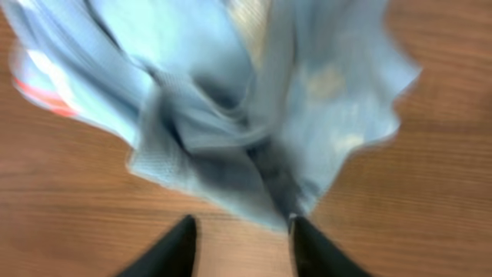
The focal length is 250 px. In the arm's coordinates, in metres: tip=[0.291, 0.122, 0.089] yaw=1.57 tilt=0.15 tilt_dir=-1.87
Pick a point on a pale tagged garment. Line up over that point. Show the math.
Pale tagged garment: at (243, 88)
Where the gripper would land: (262, 138)
Error right in the image ≈ -0.014 m
Error up in the image ≈ 0.036 m
Image right, in the arm's axes = (cos(yaw), sin(yaw)) = (cos(1.57), sin(1.57)) = (0.001, 1.000)
Image up, in the arm's axes = (-sin(yaw), cos(yaw)) = (-1.000, 0.001)
Move = error right * image right + error up * image up = -0.014 * (0.001, 1.000) + 0.036 * (-1.000, 0.001) = (-0.036, -0.014) m
Target = tip + move = (0.291, 0.122) + (-0.036, -0.014) = (0.255, 0.108) m
Distance to move = sqrt((-0.036)^2 + (-0.014)^2) = 0.039 m
Lined up before moving (within 0.02 m)? 0.039 >= 0.02, so no
